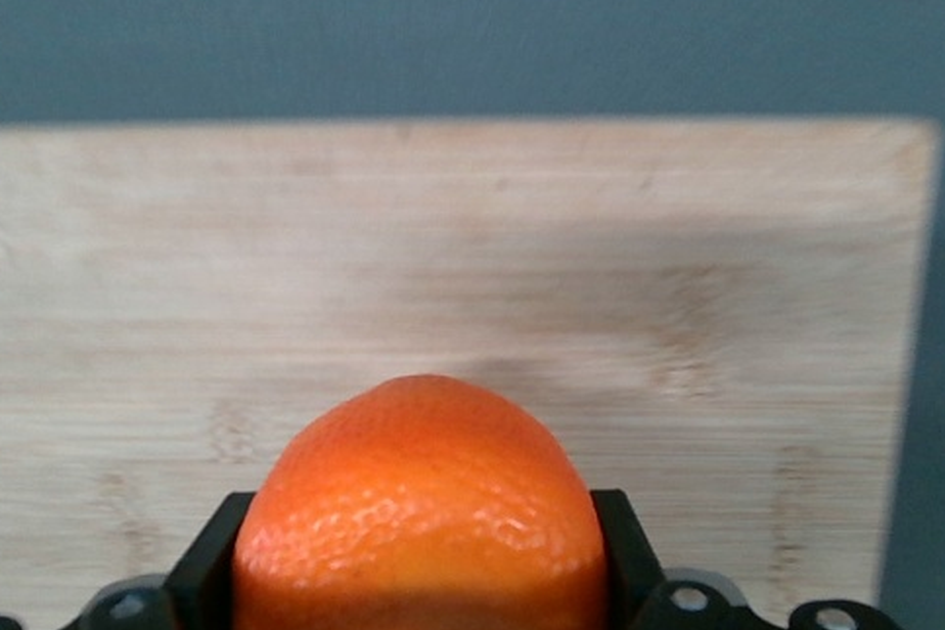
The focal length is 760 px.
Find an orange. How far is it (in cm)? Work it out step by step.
Position in the image: (421, 564)
Edge pixels: (235, 552), (601, 552)
Size in the image = 601 − 235 = 366 px
Real size ≈ 6.0 cm
Depth = focal length × real size ÷ size in the image = 760 × 6.0 ÷ 366 = 12.5 cm
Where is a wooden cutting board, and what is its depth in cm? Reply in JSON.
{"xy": [100, 319], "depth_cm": 20.3}
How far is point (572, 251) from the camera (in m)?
0.192
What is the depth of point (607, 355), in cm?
19.9
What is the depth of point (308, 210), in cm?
19.3
